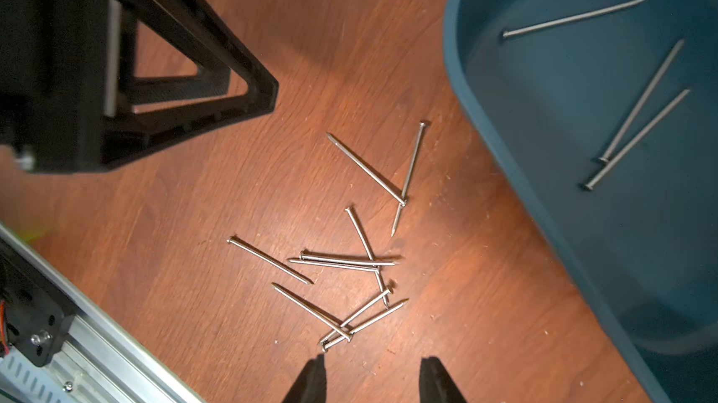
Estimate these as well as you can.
the nail at (233, 240) separation from fingertips: 170 mm
